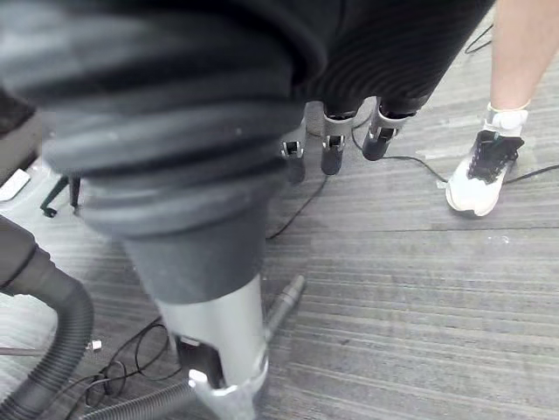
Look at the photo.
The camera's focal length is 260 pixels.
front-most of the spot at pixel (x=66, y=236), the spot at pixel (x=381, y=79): spot at pixel (x=381, y=79)
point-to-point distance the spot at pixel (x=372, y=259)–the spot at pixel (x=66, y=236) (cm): 131
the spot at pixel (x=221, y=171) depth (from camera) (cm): 6
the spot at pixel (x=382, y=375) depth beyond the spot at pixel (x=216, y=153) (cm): 45
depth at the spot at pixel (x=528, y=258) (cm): 52
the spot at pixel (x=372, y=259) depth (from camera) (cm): 64
